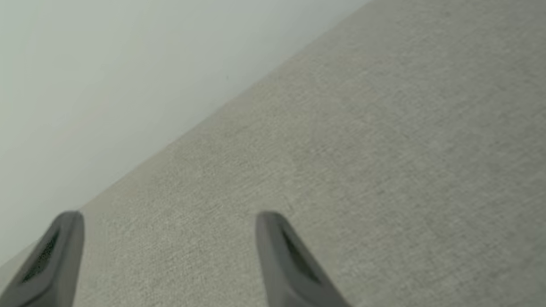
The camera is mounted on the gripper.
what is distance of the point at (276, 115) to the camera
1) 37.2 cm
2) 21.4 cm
1
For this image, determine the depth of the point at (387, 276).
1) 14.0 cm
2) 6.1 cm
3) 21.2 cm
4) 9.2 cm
3
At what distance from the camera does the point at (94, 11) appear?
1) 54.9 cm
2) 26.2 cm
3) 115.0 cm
1
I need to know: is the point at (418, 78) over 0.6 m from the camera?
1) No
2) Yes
1
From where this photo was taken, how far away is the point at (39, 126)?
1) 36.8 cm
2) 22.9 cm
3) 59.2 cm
3
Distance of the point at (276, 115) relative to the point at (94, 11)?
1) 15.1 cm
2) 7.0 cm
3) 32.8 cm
3
